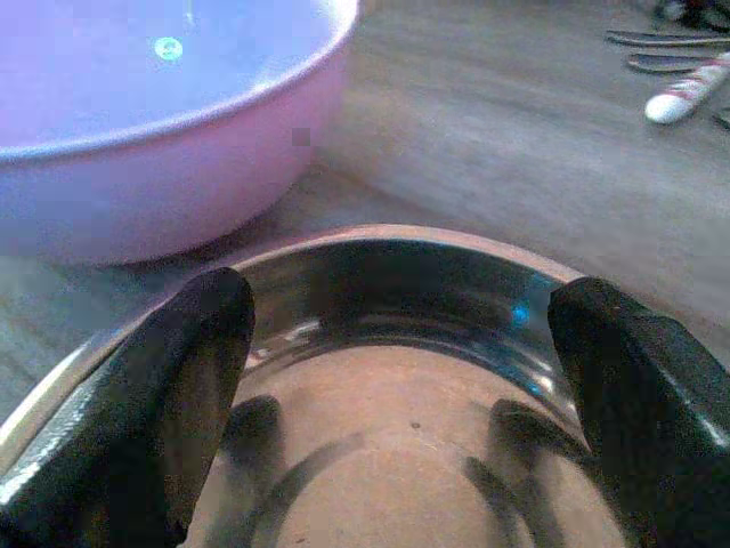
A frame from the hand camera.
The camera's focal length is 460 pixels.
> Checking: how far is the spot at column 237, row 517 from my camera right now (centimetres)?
9.4 cm
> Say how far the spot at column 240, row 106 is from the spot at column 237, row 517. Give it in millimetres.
89 mm
